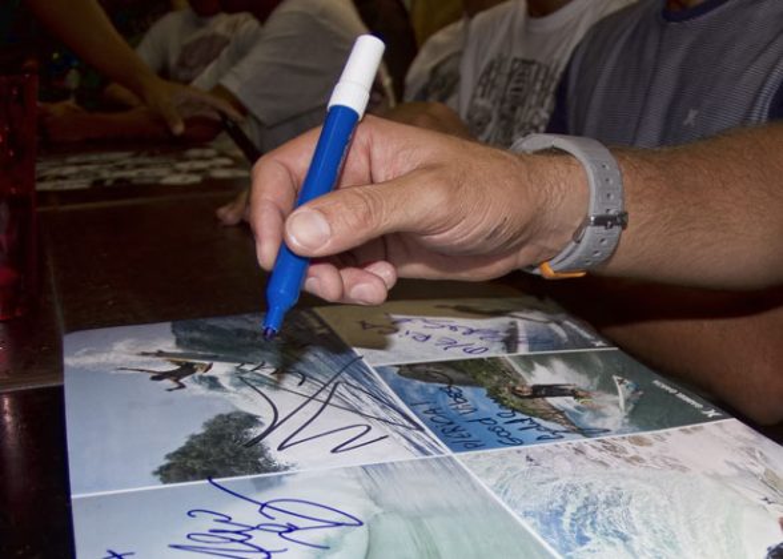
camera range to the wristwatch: 0.63 m
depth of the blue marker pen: 0.57 m
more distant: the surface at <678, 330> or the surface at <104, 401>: The surface at <678, 330>
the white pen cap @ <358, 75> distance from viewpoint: 0.57 m
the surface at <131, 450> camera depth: 0.54 m
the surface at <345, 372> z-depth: 0.62 m
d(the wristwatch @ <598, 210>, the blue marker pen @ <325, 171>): 0.14 m
